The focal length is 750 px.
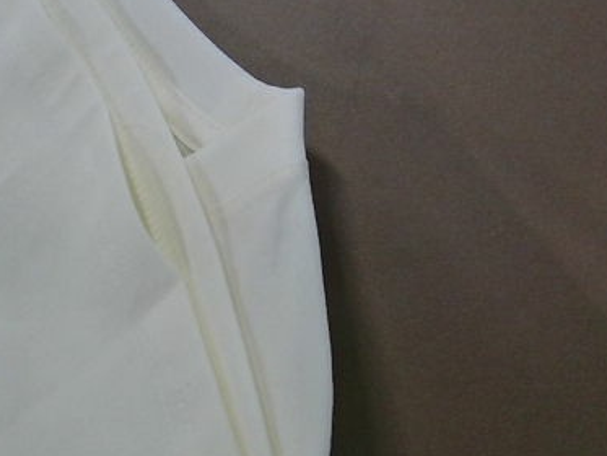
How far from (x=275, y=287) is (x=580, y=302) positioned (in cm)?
8.2

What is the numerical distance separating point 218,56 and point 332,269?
0.252ft

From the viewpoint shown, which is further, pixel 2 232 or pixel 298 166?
pixel 2 232

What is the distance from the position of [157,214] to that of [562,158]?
11.9 cm

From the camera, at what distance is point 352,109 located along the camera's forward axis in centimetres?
22.8

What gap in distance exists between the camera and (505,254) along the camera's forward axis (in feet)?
0.706

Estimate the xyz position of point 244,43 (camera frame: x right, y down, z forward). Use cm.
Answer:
(-1.9, -5.8, 23.7)

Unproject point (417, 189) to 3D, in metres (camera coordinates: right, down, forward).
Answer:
(0.033, -0.011, 0.222)

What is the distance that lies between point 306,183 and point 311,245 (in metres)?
0.020

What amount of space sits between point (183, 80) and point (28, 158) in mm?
59

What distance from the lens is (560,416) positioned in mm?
208

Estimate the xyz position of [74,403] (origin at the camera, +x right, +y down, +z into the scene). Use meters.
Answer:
(-0.072, 0.055, 0.232)

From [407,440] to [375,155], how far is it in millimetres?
82

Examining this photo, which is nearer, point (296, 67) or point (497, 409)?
point (497, 409)

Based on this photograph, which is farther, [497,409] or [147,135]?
[147,135]

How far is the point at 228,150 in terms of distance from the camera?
0.749 feet

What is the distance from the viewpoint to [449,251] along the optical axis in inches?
8.58

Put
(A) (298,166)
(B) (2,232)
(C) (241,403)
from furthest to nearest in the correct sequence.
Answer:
(B) (2,232) > (A) (298,166) > (C) (241,403)

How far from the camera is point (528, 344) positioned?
0.211 meters

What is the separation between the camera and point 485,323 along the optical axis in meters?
0.214

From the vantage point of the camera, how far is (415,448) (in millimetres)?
213

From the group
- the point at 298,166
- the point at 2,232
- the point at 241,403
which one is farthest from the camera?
the point at 2,232

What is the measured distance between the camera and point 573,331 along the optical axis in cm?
21.0
